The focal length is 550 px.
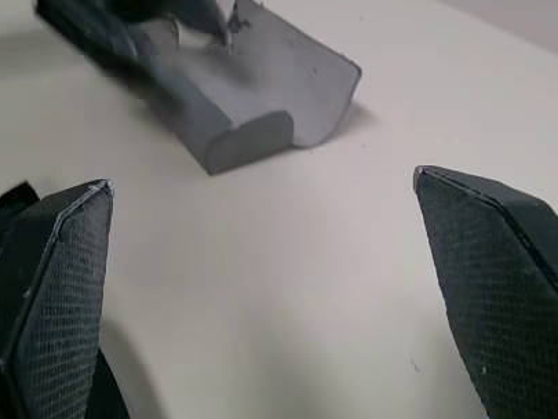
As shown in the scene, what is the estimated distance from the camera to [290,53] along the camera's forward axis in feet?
1.169

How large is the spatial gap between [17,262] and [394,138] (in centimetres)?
30.3

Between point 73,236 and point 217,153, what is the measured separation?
215 mm

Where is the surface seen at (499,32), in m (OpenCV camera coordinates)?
(0.203, -0.165, 0.517)

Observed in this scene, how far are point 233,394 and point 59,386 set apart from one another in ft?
0.454

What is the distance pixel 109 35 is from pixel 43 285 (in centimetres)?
22.1

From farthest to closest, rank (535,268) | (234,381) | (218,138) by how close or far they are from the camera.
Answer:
(218,138)
(234,381)
(535,268)

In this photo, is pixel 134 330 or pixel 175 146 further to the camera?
pixel 175 146

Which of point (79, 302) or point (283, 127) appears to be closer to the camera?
point (79, 302)

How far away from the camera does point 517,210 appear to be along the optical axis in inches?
3.11

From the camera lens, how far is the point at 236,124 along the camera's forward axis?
290mm

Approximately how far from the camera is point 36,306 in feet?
0.205

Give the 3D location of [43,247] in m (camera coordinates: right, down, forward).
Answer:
(-0.031, 0.005, 0.069)

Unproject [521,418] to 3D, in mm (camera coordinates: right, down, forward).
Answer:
(31, 27, 76)

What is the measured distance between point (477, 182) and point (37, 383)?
7.0 cm

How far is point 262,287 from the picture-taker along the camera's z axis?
0.784ft

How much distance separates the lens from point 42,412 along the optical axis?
2.49 inches

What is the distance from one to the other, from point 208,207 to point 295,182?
0.173ft

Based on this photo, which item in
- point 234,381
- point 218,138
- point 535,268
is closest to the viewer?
point 535,268

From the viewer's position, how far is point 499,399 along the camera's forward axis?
0.265ft

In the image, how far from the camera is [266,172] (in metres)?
0.305

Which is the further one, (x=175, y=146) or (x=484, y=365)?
(x=175, y=146)

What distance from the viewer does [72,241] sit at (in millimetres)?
76
